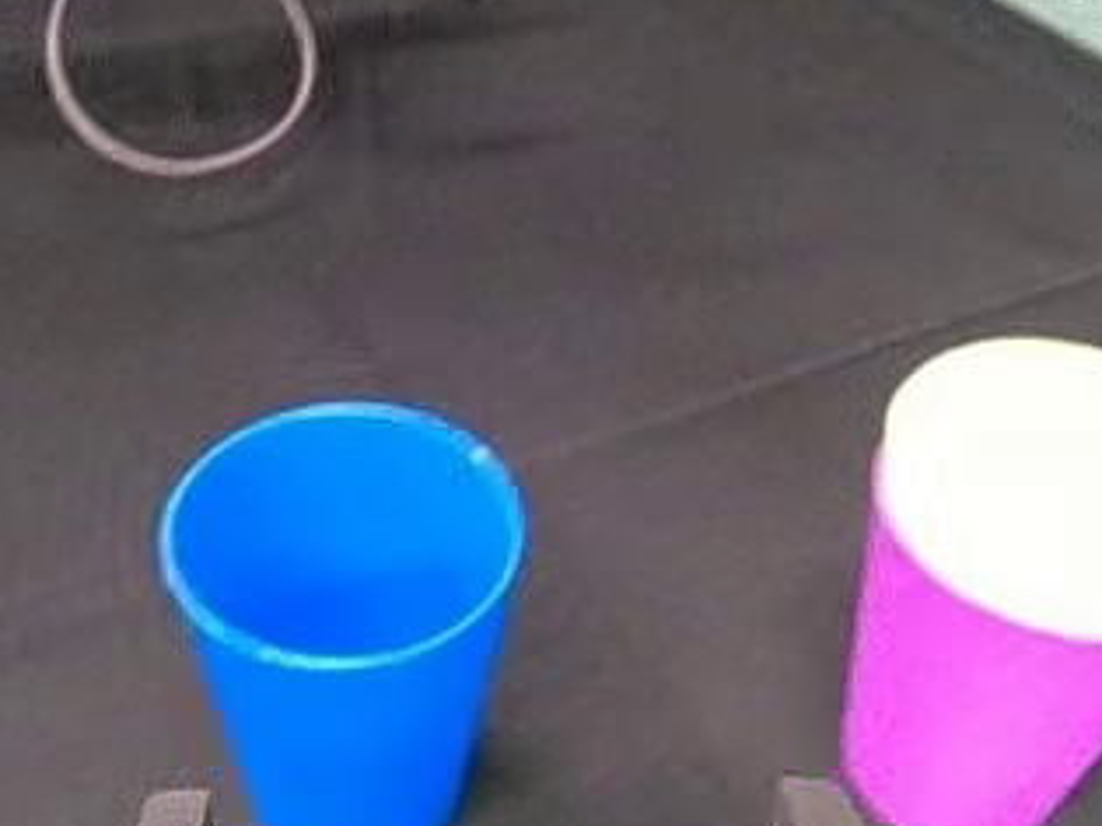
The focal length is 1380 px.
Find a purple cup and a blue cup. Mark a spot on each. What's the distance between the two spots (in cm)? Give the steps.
Purple cup: at (1019, 684), depth ≈ 23.6 cm
Blue cup: at (337, 628), depth ≈ 29.6 cm
Difference in the image plane ≈ 12.0 cm
Depth difference = 29.6 − 23.6 = 6.0 cm
Distance = √(difference in the image plane² + depth difference²) = √(12.0² + 6.0²) = 13.4 cm
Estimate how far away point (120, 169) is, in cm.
49.1
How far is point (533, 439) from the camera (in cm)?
38.3
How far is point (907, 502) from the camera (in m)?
0.24
